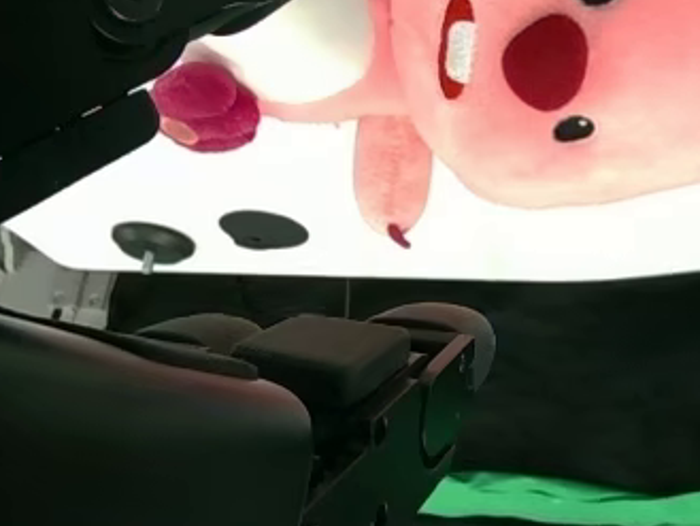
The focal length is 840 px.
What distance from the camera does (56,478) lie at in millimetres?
64

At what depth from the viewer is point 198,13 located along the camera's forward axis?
0.093 meters

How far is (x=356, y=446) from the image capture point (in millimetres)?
107

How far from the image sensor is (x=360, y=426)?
0.352ft

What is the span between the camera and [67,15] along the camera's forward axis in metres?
0.081

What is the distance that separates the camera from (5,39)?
0.077 metres

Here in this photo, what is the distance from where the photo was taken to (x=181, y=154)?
1.377 feet
